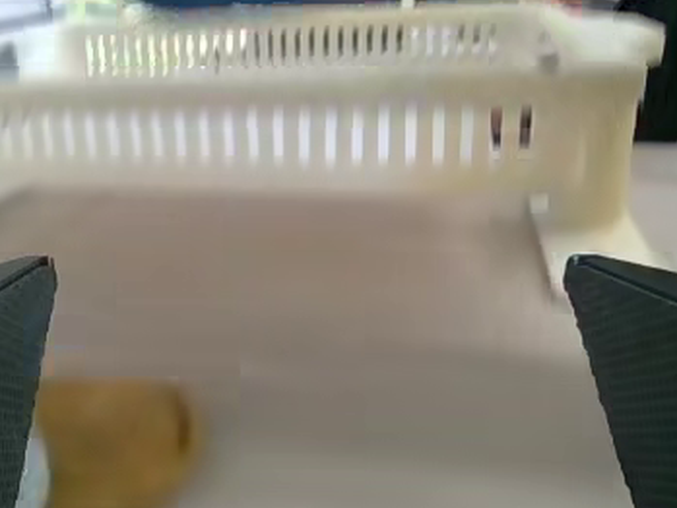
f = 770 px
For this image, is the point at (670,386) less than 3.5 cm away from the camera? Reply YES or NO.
NO

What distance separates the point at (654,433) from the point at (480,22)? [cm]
48.1 cm

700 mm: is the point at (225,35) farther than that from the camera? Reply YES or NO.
NO

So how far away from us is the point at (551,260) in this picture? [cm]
33.7 cm

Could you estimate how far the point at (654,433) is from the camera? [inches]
3.4 in

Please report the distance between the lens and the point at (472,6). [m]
0.537 m

